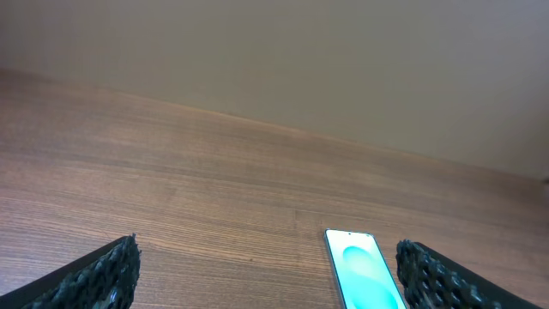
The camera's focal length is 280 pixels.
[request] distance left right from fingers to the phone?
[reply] right by 9.9 cm
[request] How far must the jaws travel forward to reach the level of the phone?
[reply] 13.5 cm
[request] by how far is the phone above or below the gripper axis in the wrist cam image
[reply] down by 18.5 cm
